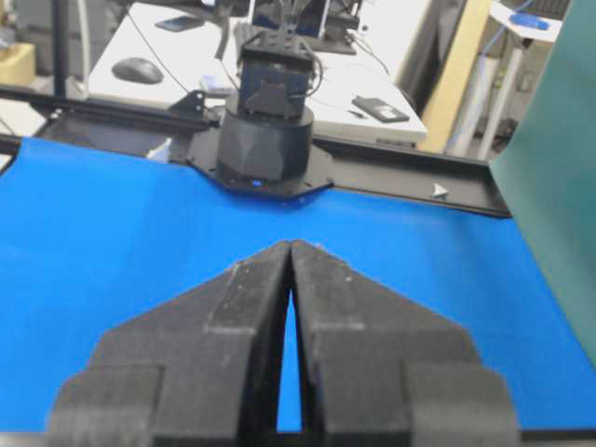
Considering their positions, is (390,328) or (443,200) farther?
(443,200)

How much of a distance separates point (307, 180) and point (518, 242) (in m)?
0.291

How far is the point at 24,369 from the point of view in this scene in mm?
478

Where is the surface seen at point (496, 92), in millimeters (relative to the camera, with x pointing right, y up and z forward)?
(854, 588, 2550)

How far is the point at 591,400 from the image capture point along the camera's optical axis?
0.556m

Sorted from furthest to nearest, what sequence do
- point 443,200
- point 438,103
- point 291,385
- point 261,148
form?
point 438,103
point 443,200
point 261,148
point 291,385

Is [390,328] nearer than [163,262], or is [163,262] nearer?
[390,328]

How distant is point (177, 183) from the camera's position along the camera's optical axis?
785 millimetres

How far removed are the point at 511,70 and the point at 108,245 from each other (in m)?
2.102

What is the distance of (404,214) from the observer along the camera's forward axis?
0.818 metres

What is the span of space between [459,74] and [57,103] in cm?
152.5

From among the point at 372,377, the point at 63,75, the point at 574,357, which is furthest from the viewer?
the point at 63,75

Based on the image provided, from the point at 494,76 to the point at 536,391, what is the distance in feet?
6.797

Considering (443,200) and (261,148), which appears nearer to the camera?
(261,148)

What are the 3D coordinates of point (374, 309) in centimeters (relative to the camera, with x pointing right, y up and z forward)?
(1.3, -1.2, 9.5)

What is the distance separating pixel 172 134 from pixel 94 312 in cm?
43.9

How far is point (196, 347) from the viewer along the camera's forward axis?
0.266ft

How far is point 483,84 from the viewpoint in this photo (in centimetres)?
235.3

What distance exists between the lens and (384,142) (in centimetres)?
118.7

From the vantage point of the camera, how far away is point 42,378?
473 mm

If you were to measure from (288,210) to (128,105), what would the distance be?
0.357 m

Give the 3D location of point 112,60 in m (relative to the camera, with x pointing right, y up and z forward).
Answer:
(-0.362, 0.343, 1.205)

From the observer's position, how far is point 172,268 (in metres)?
0.626
